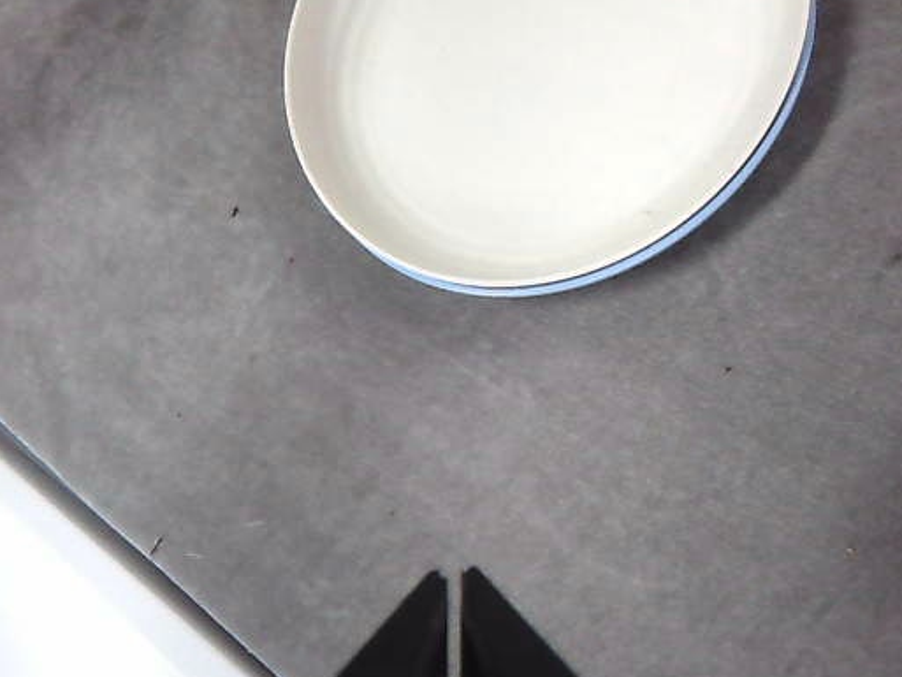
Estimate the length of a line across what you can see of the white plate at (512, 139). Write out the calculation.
Physical span ≈ 19.0 cm
Edges: (294, 140), (771, 140)
Span in pixels = 771 − 294 = 477 px
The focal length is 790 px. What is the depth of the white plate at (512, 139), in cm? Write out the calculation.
Depth = focal length × physical span / span in pixels = 790 × 19.0 / 477 = 31.5 cm
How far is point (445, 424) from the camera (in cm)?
31.6
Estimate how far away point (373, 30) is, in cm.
36.4
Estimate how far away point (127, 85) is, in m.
0.42
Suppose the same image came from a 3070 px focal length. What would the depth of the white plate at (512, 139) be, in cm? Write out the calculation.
Depth = focal length × physical span / span in pixels = 3070 × 19.0 / 477 = 122.3 cm
